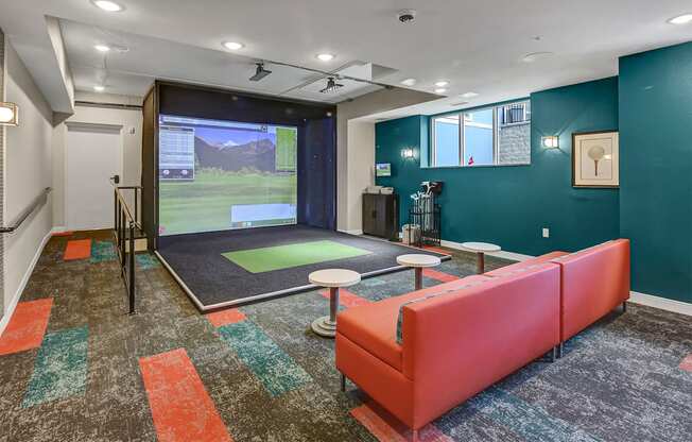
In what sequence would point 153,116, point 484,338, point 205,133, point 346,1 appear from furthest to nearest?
point 205,133
point 153,116
point 346,1
point 484,338

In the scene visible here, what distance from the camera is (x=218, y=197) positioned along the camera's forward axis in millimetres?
8172

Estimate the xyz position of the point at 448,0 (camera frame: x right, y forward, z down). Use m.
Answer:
(0.75, 2.79, -1.61)

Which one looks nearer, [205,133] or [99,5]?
[99,5]

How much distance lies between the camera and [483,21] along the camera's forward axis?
124 inches

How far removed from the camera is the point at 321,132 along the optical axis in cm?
890

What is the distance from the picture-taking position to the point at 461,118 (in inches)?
280

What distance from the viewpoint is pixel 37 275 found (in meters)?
4.75

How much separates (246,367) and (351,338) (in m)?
0.87

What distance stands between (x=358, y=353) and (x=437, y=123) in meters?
6.19

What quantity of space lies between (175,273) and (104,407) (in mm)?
2841

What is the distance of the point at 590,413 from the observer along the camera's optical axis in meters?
2.13

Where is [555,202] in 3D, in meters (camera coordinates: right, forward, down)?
(3.01, 5.46, -0.27)

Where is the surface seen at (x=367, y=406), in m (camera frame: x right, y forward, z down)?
(0.13, 2.19, 1.06)

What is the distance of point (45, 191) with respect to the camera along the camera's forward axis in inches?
241

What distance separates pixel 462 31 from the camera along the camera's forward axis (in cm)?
337

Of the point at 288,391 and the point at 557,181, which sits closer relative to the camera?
the point at 288,391

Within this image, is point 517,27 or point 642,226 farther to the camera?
point 642,226

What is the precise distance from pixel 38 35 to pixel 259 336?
3.29m

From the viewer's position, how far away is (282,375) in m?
2.51

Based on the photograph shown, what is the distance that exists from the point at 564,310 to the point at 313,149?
7.15 meters

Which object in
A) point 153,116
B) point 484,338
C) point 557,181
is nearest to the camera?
point 484,338

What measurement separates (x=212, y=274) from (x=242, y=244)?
79.5 inches
